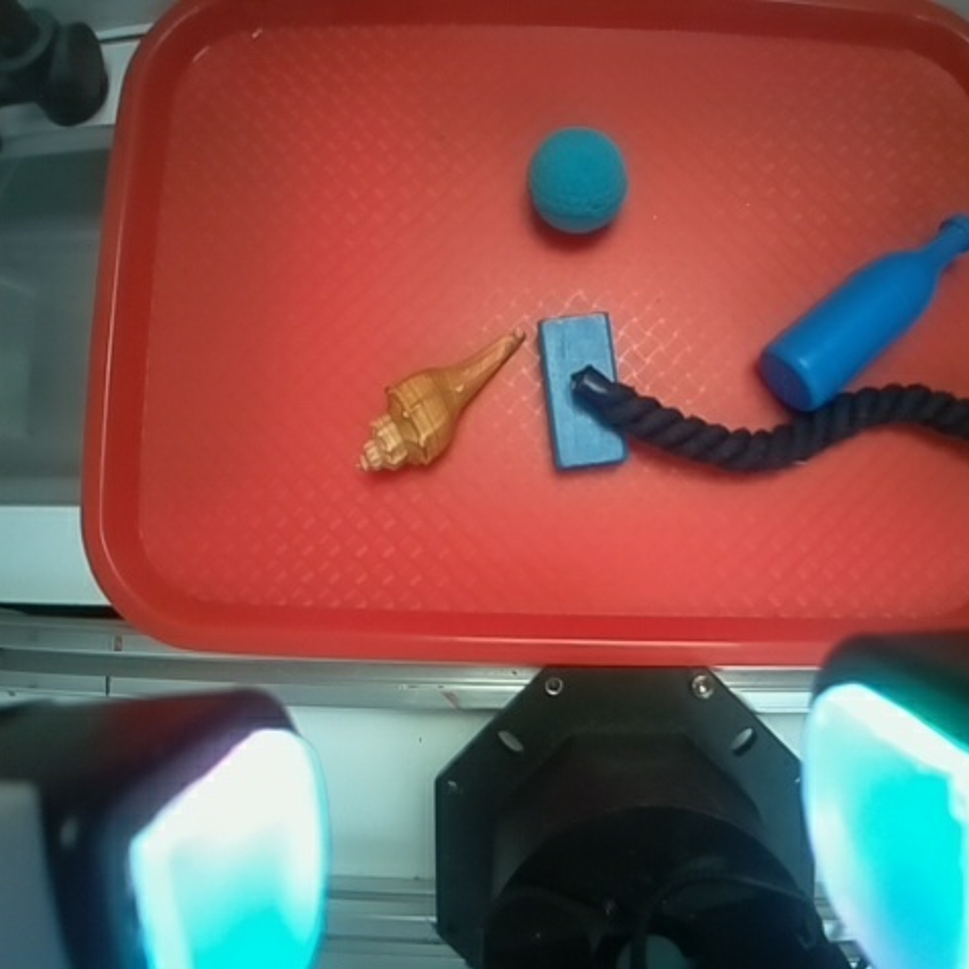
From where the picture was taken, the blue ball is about 10.3 inches away.
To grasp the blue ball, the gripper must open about 1.5 inches.
